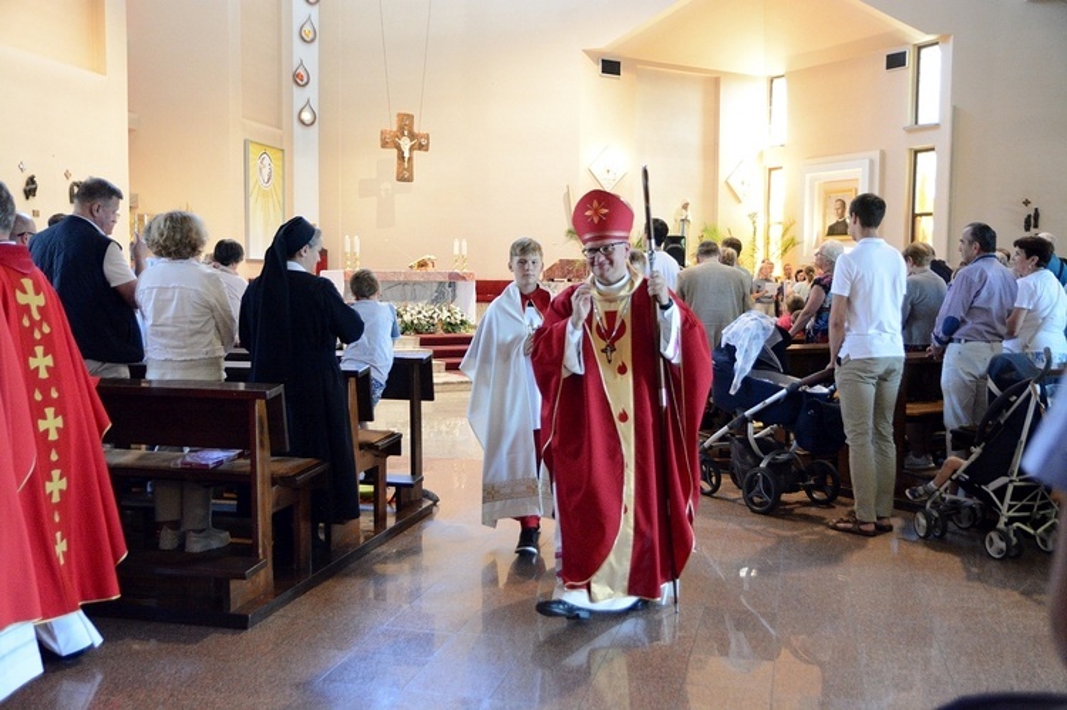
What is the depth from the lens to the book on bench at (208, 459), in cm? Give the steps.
Edges: (177, 459), (236, 459)
Real span across the line of sight: about 25.2 cm
Apparent span = 236 - 177 = 59 px
Focal length: about 1060 px
Depth = focal length * real span / apparent span = 1060 * 25.2 / 59 = 452.7 cm
